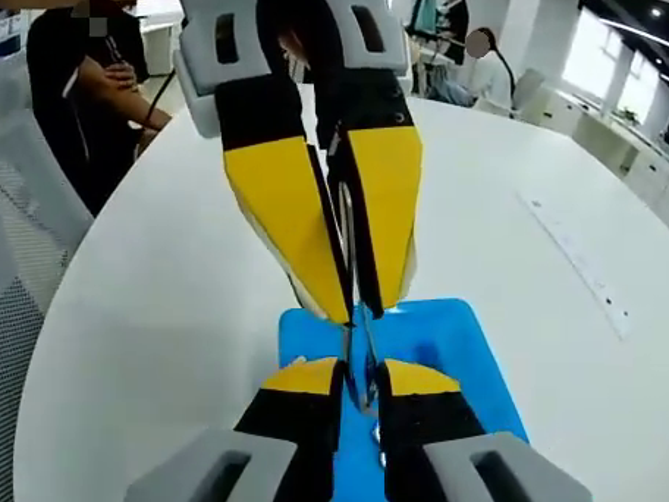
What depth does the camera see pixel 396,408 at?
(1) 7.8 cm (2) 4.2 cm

1

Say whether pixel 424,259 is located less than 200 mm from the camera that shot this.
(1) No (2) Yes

1

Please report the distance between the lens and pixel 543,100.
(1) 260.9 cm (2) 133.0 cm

1

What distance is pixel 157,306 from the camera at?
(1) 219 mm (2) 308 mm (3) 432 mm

1

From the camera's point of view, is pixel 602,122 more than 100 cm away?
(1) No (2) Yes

2

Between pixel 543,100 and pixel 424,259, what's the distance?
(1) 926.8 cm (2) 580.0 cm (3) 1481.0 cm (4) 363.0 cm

4

